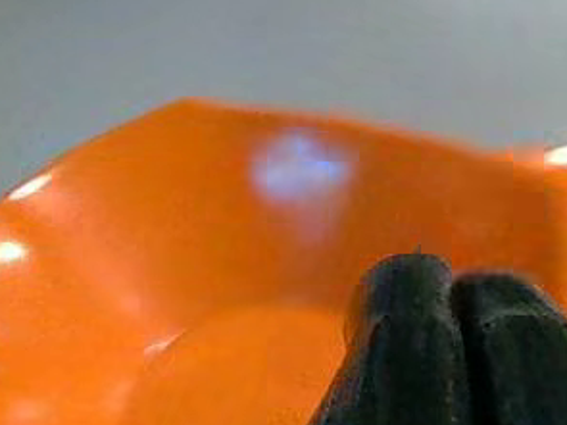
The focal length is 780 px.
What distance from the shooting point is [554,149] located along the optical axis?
391 mm

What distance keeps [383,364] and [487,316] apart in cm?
1.5

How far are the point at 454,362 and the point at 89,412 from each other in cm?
21.6

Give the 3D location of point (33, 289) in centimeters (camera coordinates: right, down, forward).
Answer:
(-8.4, 2.6, 27.7)

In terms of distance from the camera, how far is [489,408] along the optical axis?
0.07m

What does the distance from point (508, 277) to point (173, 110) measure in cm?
23.2

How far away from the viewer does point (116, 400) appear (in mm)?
272

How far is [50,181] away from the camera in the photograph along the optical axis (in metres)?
0.29

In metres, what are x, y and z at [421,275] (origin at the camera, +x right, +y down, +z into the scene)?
(0.015, 0.007, 0.085)

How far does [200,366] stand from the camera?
0.931 feet

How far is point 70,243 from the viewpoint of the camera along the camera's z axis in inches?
11.41

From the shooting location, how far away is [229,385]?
0.27 m

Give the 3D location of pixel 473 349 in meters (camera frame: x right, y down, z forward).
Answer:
(0.019, 0.014, 0.075)

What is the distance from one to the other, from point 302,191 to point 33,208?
0.10 meters

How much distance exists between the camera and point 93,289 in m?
0.29

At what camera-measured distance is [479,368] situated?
2.84 inches
